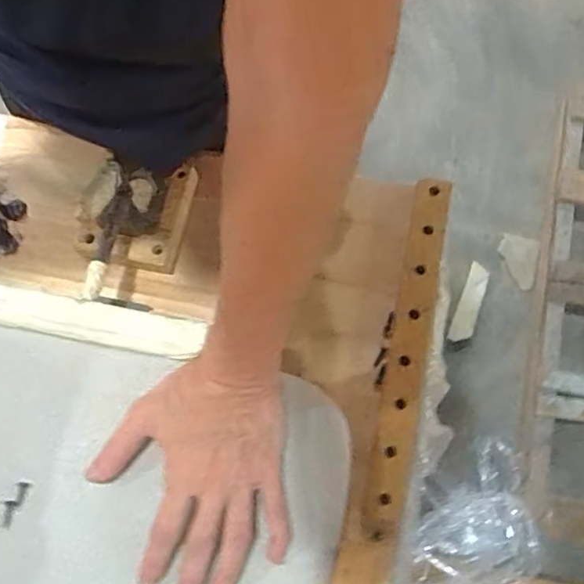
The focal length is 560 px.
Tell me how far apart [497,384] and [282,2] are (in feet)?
3.735

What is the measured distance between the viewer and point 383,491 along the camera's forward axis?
44.6 centimetres

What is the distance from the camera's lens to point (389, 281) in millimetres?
504

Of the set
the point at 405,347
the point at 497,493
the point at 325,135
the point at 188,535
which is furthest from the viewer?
the point at 497,493

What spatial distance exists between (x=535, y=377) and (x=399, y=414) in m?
0.795

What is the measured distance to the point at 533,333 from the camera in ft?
3.825

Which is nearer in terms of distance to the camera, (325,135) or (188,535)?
(325,135)

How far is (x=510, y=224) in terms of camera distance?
4.232 feet

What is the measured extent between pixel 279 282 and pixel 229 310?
0.224ft

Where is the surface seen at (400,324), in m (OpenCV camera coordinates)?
(0.094, 0.028, 0.483)

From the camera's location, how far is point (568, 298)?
3.778 ft

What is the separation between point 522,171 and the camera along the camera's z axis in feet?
4.293

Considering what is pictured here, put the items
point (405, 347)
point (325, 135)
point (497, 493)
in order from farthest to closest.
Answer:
point (497, 493) > point (405, 347) > point (325, 135)

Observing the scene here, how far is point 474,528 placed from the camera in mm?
1040

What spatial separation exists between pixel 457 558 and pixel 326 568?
726mm

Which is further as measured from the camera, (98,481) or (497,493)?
(497,493)

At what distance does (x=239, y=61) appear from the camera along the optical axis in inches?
9.39

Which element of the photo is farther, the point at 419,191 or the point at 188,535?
the point at 419,191

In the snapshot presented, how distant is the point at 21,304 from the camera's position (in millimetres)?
446

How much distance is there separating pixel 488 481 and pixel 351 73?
105.3 centimetres

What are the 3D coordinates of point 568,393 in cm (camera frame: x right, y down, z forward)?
(54.9, 20.1, 108.3)

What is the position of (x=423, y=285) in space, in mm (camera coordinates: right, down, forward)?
(115, -5, 486)

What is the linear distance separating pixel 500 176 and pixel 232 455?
1.151 meters
